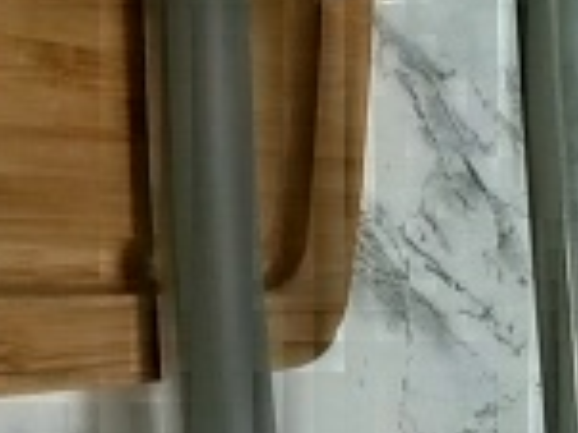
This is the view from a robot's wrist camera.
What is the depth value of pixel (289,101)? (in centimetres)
22.3 centimetres
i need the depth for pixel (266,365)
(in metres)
0.186 metres
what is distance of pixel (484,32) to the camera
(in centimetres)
31.1 centimetres
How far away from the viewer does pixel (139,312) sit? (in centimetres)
19.0 centimetres
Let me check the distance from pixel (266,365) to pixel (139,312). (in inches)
0.9 inches
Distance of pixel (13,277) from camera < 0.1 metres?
Nope
